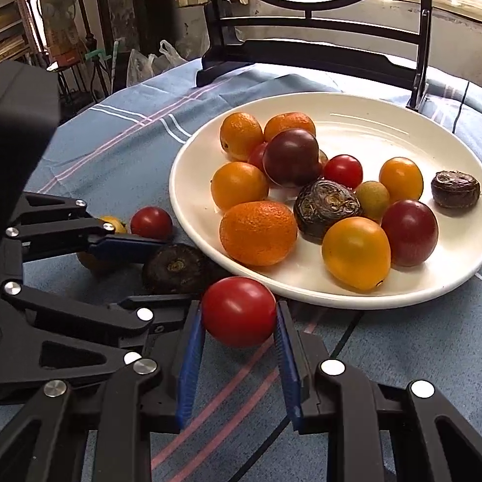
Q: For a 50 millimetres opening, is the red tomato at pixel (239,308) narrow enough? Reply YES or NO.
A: YES
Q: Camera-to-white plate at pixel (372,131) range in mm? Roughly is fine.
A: 275 millimetres from the camera.
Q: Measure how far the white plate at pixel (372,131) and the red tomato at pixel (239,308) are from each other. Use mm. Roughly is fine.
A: It comes to 252 millimetres.
